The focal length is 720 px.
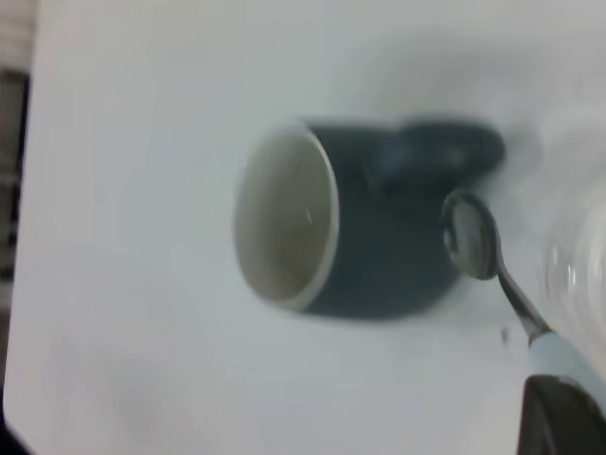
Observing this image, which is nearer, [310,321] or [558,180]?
[558,180]

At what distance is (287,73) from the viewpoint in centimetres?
45.5

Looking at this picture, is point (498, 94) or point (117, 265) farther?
point (117, 265)

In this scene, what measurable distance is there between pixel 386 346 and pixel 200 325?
7.32 inches

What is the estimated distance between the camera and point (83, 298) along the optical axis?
2.261ft

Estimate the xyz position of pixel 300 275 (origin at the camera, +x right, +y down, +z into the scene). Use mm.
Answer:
(-1, 21, 321)

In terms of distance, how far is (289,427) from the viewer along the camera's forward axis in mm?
444

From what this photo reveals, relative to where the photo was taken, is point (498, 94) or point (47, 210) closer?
point (498, 94)

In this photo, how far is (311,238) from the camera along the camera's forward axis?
1.101ft

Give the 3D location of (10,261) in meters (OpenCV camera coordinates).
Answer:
(-0.510, 0.059, 1.281)

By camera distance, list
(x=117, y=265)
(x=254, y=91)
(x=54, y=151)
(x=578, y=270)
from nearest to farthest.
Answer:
1. (x=578, y=270)
2. (x=254, y=91)
3. (x=117, y=265)
4. (x=54, y=151)

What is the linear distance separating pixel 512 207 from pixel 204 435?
297mm

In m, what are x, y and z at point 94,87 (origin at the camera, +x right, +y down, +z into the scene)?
(-0.195, -0.131, 0.686)

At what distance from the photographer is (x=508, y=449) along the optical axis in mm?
325

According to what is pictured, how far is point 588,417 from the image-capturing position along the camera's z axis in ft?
0.345

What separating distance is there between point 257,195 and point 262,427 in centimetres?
19.2

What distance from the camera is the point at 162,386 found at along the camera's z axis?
1.861 ft

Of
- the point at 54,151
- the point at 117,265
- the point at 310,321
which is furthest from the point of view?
the point at 54,151

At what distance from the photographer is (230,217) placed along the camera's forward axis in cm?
50.1

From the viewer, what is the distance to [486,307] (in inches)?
13.21

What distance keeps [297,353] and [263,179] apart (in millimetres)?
148

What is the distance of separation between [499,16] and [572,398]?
10.12 inches

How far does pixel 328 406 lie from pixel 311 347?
0.036 metres
